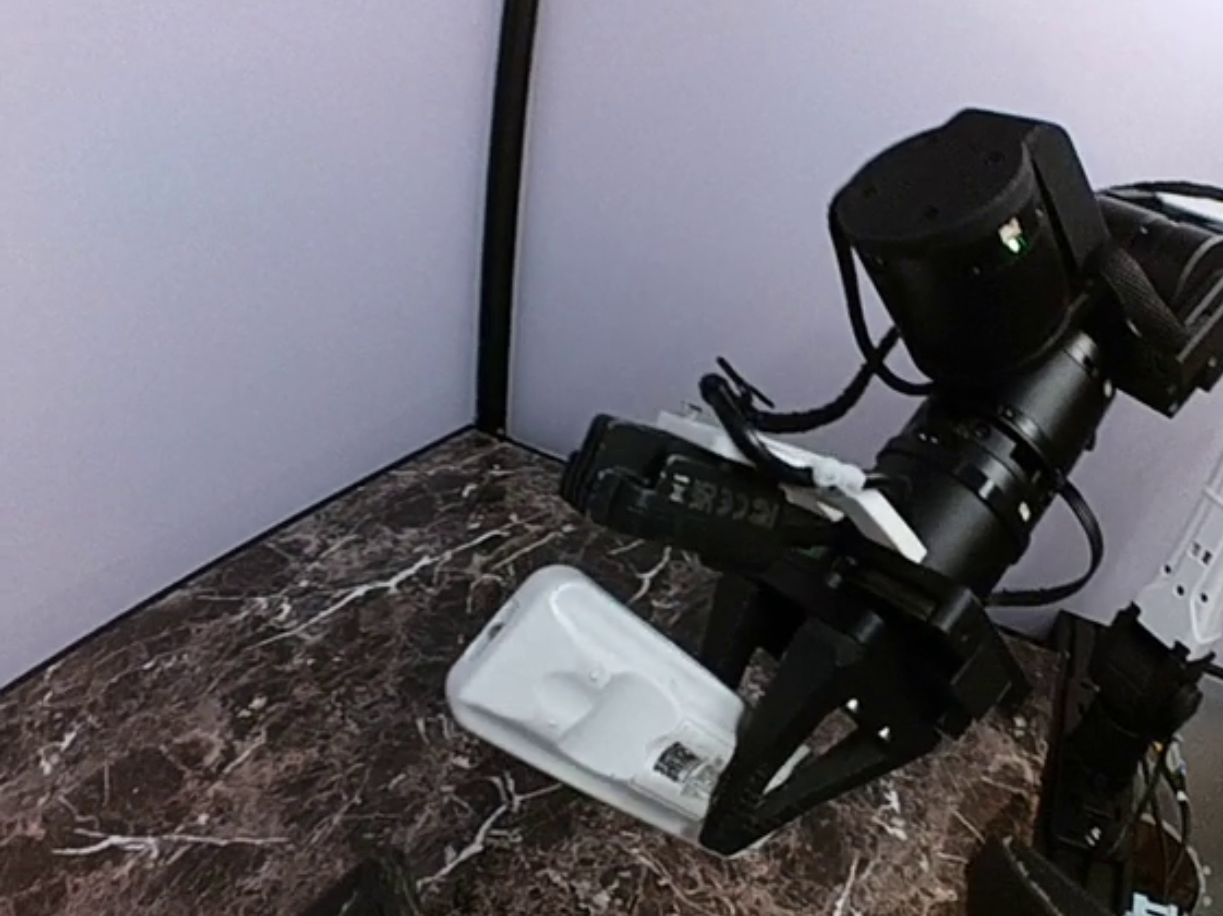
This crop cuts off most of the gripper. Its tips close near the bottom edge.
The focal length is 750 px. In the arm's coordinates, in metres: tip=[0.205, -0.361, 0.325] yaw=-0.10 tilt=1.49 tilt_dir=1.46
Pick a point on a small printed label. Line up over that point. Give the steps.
Small printed label: at (683, 764)
Where the gripper would land: below the image
Offset right in the image ~ 0.007 m
Offset up in the image ~ 0.082 m
Image right, in the arm's axes = (cos(yaw), sin(yaw)) = (cos(-0.10), sin(-0.10)) = (0.995, -0.100)
Image up, in the arm's axes = (-sin(yaw), cos(yaw)) = (0.100, 0.995)
Move = offset right * image right + offset up * image up = 0.007 * (0.995, -0.100) + 0.082 * (0.100, 0.995) = (0.015, 0.081) m
Target = tip + move = (0.205, -0.361) + (0.015, 0.081) = (0.220, -0.280) m
Length of the move = sqrt(0.015**2 + 0.081**2) = 0.082 m
Already lined up (within 0.02 m)? 0.082 >= 0.02, so no
